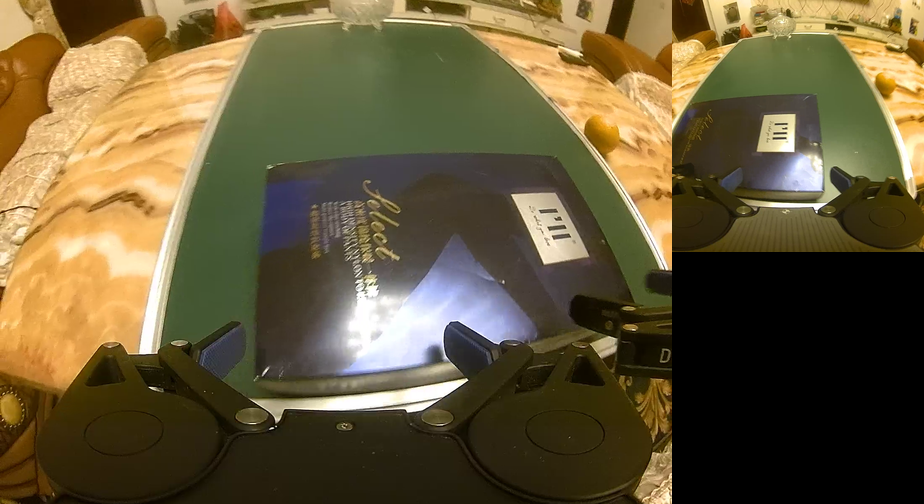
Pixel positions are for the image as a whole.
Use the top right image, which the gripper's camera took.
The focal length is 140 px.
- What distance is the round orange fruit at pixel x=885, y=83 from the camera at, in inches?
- 13.0 in
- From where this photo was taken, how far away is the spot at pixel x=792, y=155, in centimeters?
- 17.8 cm
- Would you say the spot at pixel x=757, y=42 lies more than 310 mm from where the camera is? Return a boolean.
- true
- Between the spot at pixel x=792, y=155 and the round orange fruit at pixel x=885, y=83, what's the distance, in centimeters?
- 32.8 cm
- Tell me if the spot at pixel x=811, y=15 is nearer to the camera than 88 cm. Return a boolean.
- false
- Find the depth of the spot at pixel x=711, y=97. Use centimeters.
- 36.6 cm
